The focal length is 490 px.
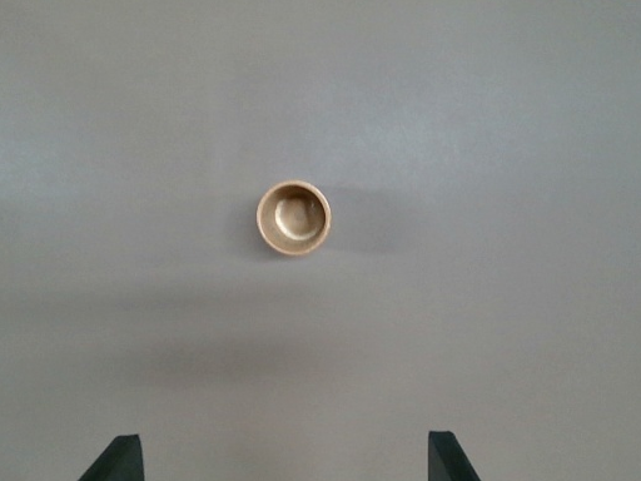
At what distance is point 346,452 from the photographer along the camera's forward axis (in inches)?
26.85

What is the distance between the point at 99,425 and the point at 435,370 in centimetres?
48.7

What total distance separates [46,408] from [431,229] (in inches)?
23.65

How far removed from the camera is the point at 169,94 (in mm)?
641

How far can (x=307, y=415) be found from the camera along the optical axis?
677 millimetres

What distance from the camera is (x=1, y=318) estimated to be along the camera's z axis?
668 millimetres

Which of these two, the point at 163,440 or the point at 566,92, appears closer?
the point at 566,92

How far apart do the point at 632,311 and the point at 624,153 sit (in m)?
0.215

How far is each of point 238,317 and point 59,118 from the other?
0.356m

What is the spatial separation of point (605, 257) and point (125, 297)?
65.8cm

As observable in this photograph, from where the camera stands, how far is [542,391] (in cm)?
67.1

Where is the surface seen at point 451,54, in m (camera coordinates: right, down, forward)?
(0.168, -0.238, 0.632)

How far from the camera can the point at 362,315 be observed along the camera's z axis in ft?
2.177

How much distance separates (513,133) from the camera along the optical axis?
640 millimetres

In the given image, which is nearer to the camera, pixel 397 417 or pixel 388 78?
pixel 388 78

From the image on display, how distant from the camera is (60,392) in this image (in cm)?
67.7

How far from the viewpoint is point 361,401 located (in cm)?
67.5

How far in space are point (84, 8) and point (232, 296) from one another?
0.418 meters

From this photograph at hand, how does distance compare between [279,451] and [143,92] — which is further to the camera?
[279,451]

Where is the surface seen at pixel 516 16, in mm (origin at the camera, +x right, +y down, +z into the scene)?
(249, -284, 628)

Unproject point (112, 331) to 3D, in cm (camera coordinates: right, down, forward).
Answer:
(-29.2, 12.7, 66.8)
